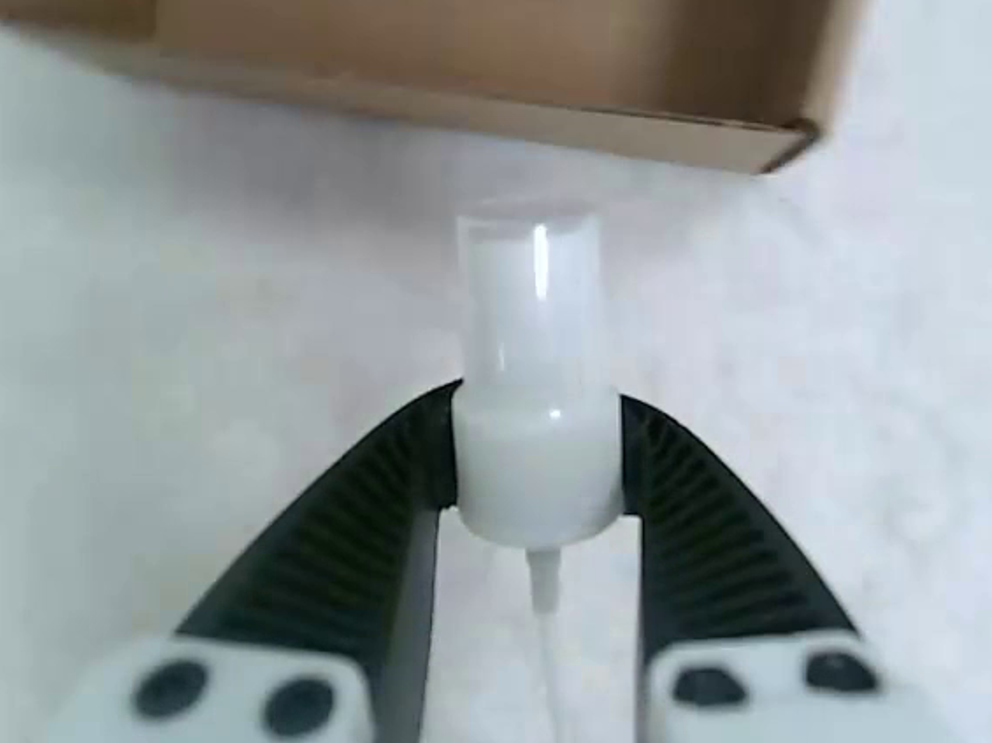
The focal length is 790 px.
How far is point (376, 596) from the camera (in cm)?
9.0
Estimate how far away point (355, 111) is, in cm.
19.4
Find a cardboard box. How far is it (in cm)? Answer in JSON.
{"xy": [680, 34], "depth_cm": 19.4}
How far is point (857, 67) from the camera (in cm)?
18.7
